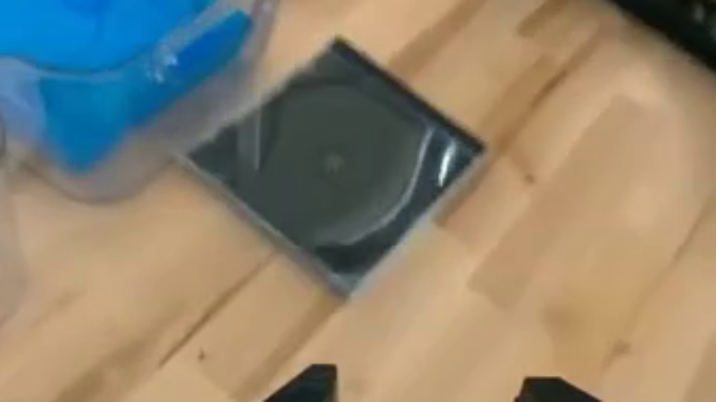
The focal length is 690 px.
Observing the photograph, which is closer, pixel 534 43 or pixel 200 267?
pixel 200 267

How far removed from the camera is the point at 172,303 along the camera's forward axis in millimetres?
358

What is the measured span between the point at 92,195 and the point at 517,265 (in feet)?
0.835

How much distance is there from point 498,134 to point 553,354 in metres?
0.169

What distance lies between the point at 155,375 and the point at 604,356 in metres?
0.256

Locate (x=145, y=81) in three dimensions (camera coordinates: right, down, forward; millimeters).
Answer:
(-112, -62, 372)

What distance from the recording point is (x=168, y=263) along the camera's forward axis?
371 millimetres

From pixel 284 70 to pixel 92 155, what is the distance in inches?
5.84

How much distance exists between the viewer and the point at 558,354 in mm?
393

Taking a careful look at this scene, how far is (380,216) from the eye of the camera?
422mm

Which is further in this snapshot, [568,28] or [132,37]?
[568,28]

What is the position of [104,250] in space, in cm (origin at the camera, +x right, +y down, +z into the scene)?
(-13.5, 2.7, 36.6)

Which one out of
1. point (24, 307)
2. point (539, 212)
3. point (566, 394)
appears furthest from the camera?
point (539, 212)

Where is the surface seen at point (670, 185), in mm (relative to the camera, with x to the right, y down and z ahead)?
(228, -11, 500)

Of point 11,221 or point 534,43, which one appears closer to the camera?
point 11,221

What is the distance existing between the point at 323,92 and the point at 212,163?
9.9cm

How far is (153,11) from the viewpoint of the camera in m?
0.408

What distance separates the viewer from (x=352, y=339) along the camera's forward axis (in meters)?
0.370

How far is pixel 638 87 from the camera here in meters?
0.560

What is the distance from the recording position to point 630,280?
0.438 m

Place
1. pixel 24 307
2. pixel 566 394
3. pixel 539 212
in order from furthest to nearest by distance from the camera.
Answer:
pixel 539 212 → pixel 24 307 → pixel 566 394

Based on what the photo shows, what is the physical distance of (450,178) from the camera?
0.455m

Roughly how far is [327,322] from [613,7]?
0.413 metres
